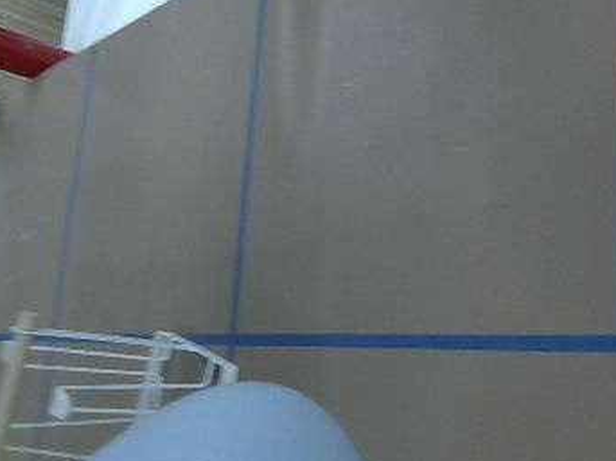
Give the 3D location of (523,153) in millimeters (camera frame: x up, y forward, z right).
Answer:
(50, 536, 141)

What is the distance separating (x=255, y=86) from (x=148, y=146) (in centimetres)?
21.0

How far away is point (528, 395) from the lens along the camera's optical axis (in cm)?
50.4

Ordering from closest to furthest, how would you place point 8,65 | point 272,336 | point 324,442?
point 324,442, point 272,336, point 8,65

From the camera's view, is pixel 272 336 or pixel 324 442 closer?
pixel 324 442

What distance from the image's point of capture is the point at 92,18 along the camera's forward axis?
136.2 cm

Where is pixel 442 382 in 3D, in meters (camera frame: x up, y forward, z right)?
(-0.102, 0.559, 0.090)

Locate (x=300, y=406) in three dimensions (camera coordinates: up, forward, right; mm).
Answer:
(-37, 177, -1)

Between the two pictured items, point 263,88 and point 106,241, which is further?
point 106,241

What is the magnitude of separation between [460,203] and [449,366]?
0.11 meters

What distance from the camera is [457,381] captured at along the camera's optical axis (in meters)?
0.55

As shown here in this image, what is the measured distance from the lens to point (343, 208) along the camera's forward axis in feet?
2.19

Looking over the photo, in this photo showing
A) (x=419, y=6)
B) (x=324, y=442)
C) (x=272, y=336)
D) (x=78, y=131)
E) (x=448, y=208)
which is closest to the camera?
(x=324, y=442)

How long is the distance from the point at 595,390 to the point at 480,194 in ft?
0.50

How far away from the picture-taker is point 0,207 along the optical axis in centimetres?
130.6

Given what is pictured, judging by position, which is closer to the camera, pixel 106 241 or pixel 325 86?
pixel 325 86

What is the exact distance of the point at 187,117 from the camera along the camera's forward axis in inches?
35.13

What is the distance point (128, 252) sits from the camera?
0.94 m

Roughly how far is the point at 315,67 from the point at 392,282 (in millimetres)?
227

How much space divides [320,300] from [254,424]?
20.18 inches

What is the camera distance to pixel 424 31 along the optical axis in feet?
2.06

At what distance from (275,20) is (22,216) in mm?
611

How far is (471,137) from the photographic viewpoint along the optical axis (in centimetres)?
57.4
